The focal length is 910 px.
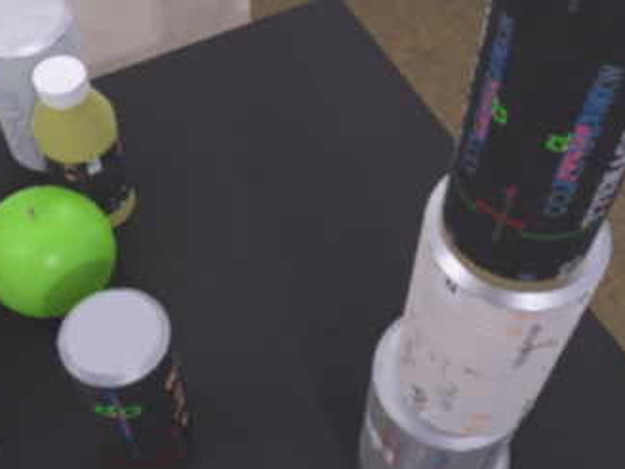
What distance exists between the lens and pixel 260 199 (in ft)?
2.134

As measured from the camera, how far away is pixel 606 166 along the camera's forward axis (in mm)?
250

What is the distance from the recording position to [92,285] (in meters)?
0.562

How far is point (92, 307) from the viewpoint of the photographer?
0.448 m

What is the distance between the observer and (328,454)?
547 millimetres

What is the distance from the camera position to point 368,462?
1.583 ft

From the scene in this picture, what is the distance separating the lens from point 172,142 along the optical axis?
67.8cm
